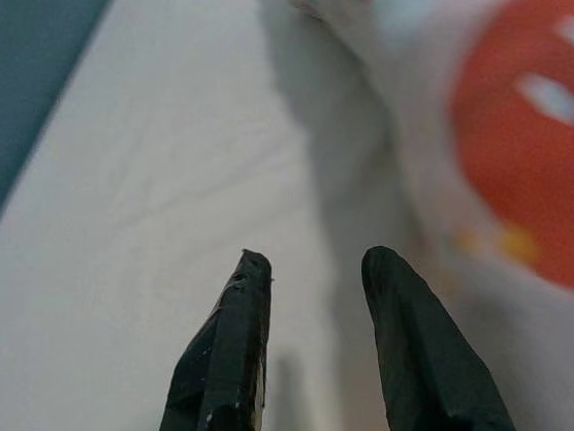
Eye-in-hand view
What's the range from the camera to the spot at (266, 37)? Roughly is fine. 402mm
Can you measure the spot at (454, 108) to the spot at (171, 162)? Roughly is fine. 231mm
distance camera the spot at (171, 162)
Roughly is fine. 317mm
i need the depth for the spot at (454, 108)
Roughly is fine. 134mm
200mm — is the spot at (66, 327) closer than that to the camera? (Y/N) N
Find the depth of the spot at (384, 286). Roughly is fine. 90mm
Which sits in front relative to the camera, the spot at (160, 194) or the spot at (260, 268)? the spot at (260, 268)
